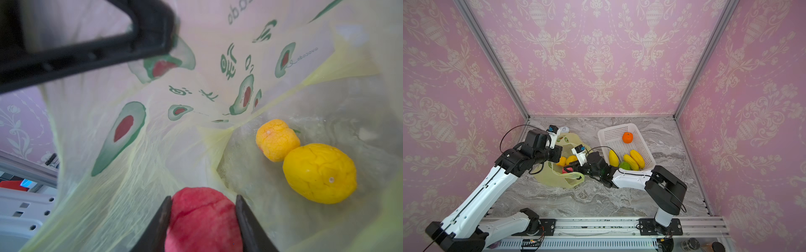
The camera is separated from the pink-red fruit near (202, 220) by 8 centimeters.
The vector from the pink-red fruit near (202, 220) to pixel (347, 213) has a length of 20 centimeters.
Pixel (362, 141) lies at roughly 20 centimeters from the camera.
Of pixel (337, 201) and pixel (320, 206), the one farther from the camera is pixel (320, 206).
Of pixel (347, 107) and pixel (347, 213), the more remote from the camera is pixel (347, 107).
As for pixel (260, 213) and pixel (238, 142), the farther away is pixel (238, 142).
